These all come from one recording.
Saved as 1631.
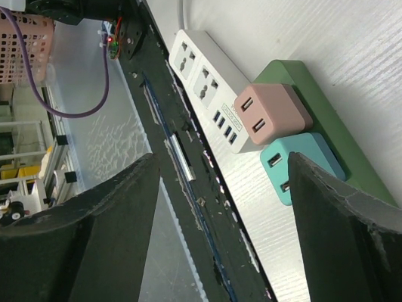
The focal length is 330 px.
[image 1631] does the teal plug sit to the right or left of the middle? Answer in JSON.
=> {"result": "right"}
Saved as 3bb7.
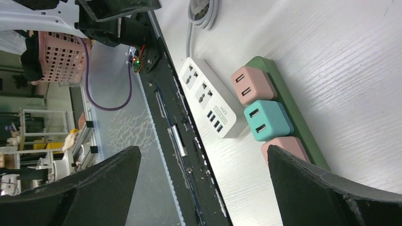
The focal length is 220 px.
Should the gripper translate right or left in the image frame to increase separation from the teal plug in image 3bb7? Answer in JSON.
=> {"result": "left"}
